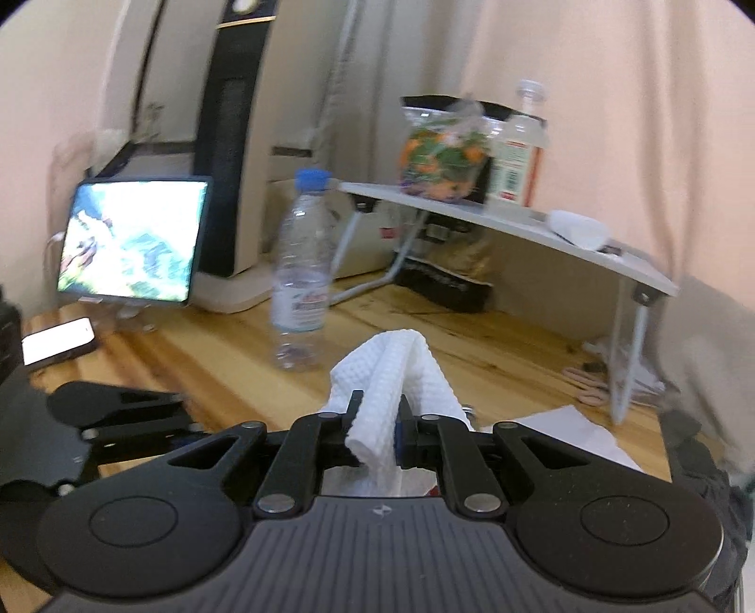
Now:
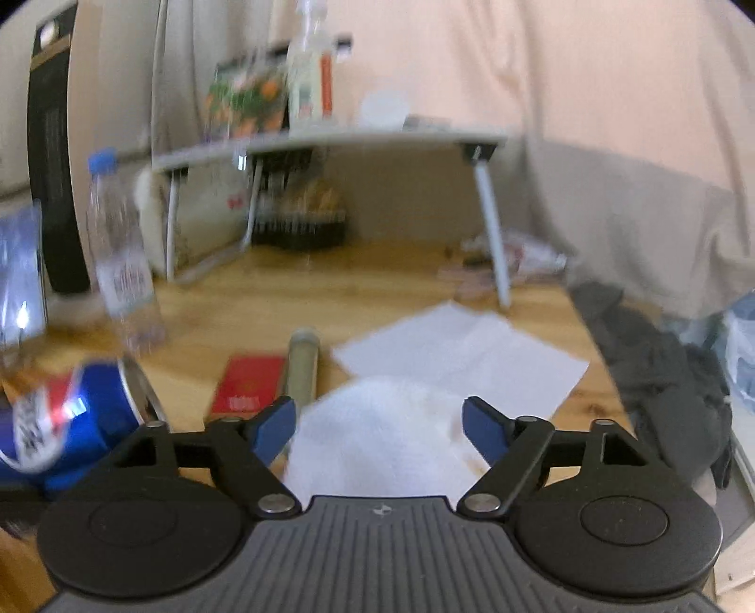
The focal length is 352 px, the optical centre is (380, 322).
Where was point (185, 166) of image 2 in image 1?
[374, 200]
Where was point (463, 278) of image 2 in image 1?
[585, 386]
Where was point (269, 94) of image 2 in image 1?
[472, 161]
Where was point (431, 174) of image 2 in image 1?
[578, 274]
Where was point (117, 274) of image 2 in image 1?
[301, 296]
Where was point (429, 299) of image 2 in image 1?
[556, 397]
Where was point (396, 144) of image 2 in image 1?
hidden
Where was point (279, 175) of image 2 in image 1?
[442, 227]
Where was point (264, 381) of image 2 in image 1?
hidden
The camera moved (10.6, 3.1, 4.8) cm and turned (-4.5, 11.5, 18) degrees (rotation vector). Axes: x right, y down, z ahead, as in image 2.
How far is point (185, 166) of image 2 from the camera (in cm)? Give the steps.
In image 1: (374, 200)
Lens distortion: too large to triangulate
Depth by eye ≈ 37.3 cm
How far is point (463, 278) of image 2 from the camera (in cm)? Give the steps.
In image 1: (585, 386)
Lens distortion: too large to triangulate
Depth by eye ≈ 48.2 cm
